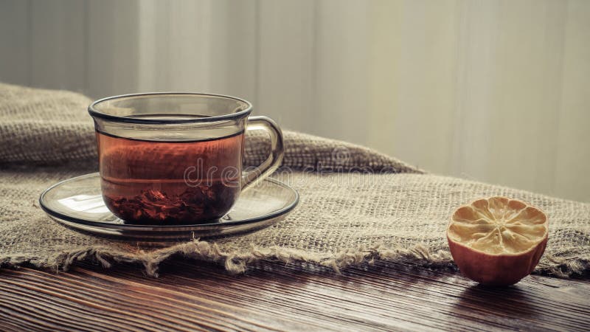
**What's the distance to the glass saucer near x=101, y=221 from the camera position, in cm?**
Approximately 52.7 centimeters.

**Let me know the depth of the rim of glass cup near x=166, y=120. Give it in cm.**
Approximately 51.1 centimeters.

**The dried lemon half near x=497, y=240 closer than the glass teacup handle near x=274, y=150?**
Yep.

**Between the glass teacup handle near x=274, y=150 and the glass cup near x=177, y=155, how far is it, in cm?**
Approximately 8.0 centimeters.

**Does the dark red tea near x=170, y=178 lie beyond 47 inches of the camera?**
Nope.

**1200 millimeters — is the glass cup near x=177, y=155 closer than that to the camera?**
Yep.

